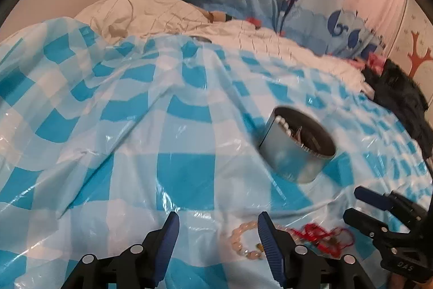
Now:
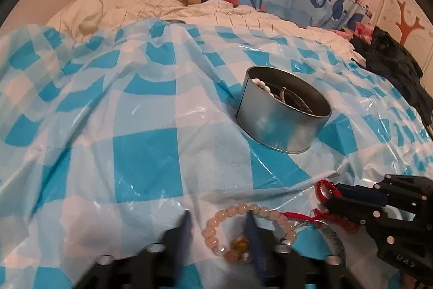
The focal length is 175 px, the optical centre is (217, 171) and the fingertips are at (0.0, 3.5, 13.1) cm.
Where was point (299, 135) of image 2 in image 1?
[308, 169]
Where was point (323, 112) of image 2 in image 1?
[329, 152]
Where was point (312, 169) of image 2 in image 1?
[315, 197]
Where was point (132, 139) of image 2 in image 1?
[175, 158]
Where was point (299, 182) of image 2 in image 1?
[304, 207]
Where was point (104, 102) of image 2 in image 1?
[147, 119]
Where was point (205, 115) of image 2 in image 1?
[238, 147]
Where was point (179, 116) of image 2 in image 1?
[217, 145]
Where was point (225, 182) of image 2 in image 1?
[249, 202]
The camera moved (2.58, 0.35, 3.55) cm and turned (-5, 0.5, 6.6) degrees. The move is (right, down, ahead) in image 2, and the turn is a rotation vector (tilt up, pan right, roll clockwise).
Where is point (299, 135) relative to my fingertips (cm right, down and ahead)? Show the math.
In image 1: (308, 169)
Lens distortion: too large to triangulate
Estimated depth ≈ 14.8 cm
Right of the camera ≈ 7.7 cm
Down from the camera ≈ -3.4 cm
Offset = (right, down, depth) - fingertips = (7.7, -3.4, 14.8) - (0.0, 3.5, 13.1) = (7.7, -6.9, 1.7) cm
Would closing now pinch that exact spot? no
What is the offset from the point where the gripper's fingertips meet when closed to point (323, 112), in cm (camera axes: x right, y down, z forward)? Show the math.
In image 1: (329, 152)
Lens distortion: too large to triangulate
Estimated depth ≈ 16.0 cm
Right of the camera ≈ 11.8 cm
Down from the camera ≈ -6.6 cm
Offset = (right, down, depth) - fingertips = (11.8, -6.6, 16.0) - (0.0, 3.5, 13.1) = (11.8, -10.1, 2.9) cm
Would closing now pinch that exact spot? no
